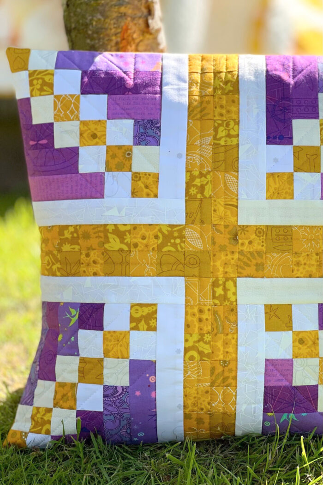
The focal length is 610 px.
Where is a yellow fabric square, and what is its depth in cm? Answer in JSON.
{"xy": [116, 344], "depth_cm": 66.5}
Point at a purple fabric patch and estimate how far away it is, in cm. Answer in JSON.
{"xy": [289, 94], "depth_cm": 67.6}
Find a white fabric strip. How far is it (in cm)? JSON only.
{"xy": [109, 211], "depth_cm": 67.0}
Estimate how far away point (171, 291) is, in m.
0.66
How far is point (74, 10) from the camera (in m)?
0.82
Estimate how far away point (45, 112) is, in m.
0.69
